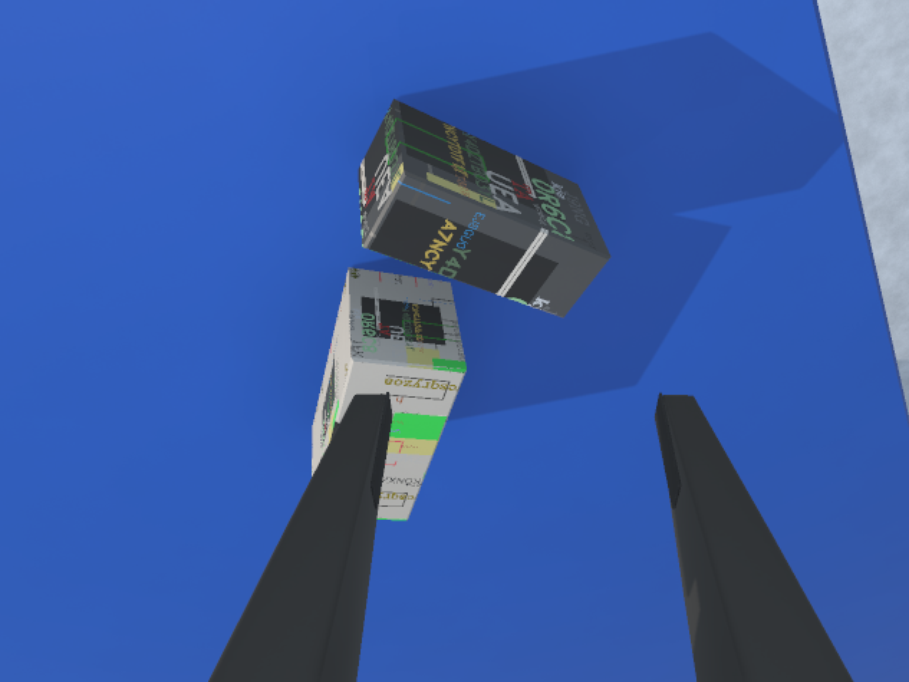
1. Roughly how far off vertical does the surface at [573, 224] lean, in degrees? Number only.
0
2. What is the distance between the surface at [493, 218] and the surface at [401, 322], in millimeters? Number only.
56
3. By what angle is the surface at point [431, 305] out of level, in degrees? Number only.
90
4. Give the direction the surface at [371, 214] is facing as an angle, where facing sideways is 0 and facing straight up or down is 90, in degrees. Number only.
1
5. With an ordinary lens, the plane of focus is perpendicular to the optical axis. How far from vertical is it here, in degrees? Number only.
46
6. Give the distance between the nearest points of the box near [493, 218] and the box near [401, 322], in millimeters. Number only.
27
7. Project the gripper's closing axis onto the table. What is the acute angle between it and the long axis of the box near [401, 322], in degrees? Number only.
72
